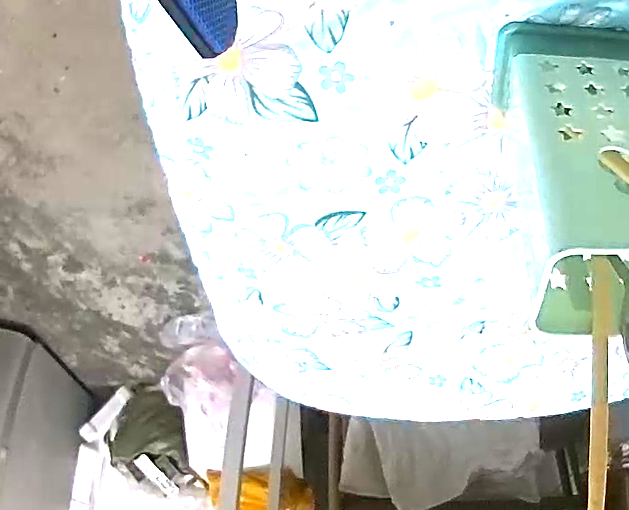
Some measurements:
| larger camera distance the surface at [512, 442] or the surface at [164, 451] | the surface at [164, 451] |
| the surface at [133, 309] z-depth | 156 cm |
